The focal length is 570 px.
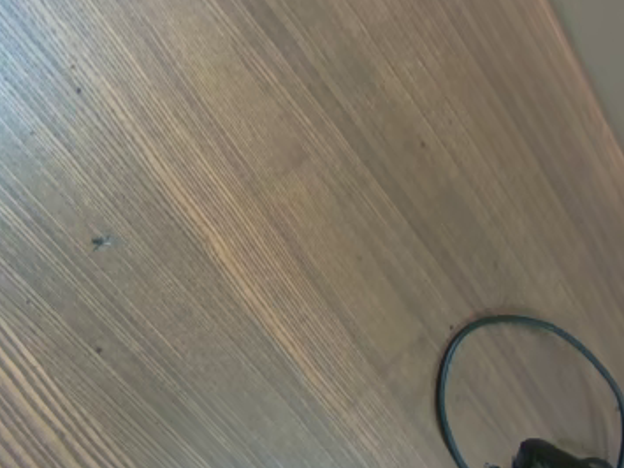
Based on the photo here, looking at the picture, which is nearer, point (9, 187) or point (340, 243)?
point (9, 187)

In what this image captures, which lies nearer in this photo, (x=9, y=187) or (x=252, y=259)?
(x=9, y=187)

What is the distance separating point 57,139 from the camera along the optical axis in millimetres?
324

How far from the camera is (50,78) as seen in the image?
32.3 cm

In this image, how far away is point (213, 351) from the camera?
0.37 meters

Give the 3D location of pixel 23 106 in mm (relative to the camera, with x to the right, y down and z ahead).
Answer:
(-166, -74, 315)

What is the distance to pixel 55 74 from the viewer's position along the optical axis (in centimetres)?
32.5

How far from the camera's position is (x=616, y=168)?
56.9 cm

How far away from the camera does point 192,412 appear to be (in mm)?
357

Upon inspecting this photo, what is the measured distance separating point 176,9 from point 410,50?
0.18m

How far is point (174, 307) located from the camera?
35.5 centimetres

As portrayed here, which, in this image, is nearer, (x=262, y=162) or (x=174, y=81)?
(x=174, y=81)

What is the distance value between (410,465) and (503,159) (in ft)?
0.85

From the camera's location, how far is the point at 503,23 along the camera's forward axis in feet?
1.65

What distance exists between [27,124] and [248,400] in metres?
0.22

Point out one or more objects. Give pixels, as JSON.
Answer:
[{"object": "cable ring", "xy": [443, 403]}]

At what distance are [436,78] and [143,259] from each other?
0.27 metres

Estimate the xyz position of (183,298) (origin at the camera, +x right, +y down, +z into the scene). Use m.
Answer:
(-0.083, 0.041, 0.358)
